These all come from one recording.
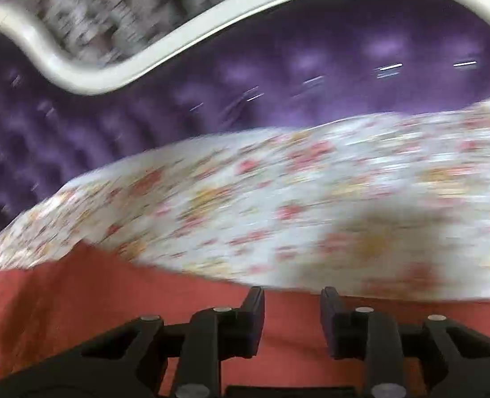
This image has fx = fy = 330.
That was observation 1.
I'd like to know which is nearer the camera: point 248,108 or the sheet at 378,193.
sheet at 378,193

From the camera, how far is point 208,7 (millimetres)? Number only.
437

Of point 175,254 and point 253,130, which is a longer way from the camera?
point 253,130

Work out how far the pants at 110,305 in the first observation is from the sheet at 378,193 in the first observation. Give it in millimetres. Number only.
278

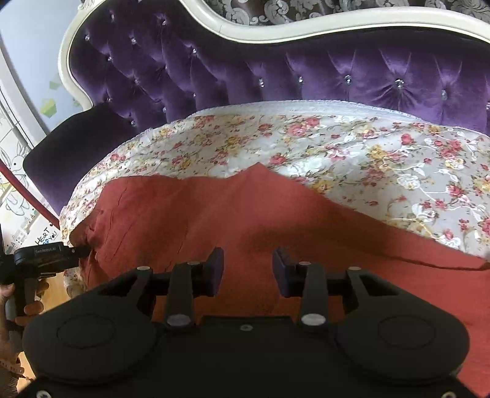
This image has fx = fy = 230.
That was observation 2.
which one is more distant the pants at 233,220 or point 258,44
point 258,44

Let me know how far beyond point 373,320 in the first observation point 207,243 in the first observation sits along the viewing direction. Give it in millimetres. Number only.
243

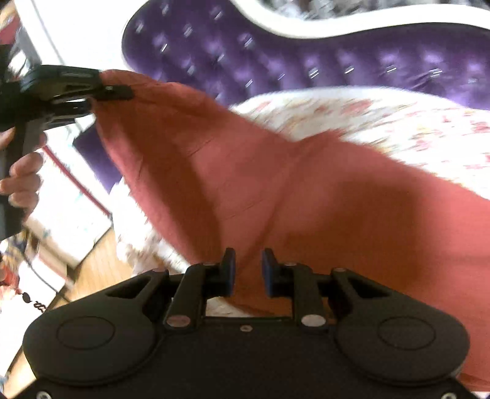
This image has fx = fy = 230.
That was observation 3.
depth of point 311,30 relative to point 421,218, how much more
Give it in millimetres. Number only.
233

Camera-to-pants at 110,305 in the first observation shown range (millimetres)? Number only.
301

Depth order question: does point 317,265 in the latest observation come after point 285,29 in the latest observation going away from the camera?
No.

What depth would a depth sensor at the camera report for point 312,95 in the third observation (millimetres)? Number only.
462

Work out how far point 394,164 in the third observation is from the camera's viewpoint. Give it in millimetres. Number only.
235

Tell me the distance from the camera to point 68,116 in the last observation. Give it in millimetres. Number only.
191

